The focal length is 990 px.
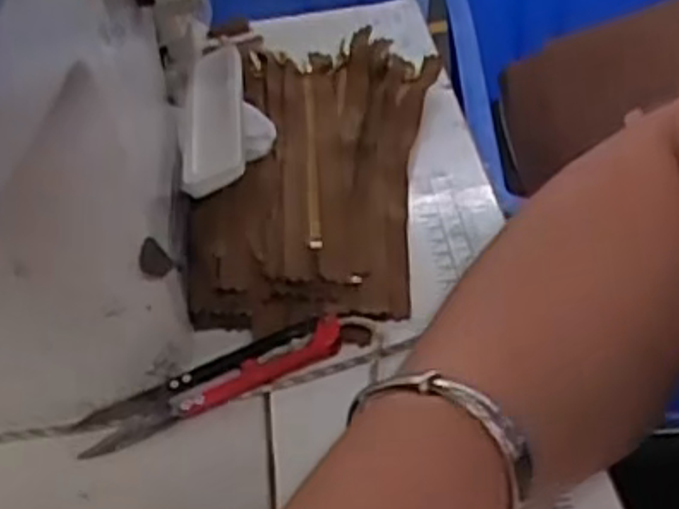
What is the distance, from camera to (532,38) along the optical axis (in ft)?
3.29

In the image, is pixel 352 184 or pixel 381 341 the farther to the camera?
pixel 352 184

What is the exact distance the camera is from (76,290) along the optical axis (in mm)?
341

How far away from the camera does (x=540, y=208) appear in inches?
12.82

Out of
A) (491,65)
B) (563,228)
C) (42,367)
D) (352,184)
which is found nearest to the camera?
(563,228)

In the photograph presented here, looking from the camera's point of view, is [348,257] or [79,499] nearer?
[79,499]

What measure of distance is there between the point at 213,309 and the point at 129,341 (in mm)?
45

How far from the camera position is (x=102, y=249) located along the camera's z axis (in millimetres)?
337

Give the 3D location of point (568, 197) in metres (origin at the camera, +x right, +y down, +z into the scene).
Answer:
(0.075, -0.018, 0.329)

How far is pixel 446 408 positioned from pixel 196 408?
12.7cm

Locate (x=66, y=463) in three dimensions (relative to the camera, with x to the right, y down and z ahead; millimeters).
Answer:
(-98, 75, 350)

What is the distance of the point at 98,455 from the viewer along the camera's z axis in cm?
35.3

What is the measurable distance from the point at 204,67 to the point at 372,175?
91mm

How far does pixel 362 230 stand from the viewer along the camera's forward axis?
1.413 feet

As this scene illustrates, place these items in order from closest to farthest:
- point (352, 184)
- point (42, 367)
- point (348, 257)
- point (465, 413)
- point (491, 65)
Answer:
point (465, 413) < point (42, 367) < point (348, 257) < point (352, 184) < point (491, 65)

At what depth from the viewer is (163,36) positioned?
0.44 meters

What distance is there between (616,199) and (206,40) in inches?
13.18

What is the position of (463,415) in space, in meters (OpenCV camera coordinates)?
(0.034, 0.044, 0.267)

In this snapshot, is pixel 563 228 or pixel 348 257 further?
pixel 348 257

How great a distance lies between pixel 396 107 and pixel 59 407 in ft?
0.78

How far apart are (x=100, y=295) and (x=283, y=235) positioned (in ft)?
0.33

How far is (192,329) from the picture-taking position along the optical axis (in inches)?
15.86

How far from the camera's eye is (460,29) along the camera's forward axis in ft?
2.51
